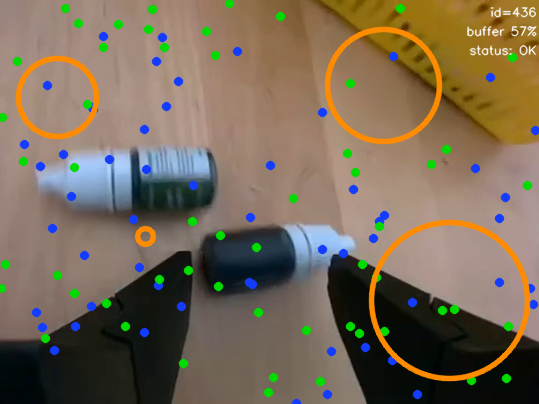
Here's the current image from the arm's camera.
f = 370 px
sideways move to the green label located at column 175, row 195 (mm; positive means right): -23
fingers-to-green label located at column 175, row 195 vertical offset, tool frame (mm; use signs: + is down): -24
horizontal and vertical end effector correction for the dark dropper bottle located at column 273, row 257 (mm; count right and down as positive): [+3, -7]
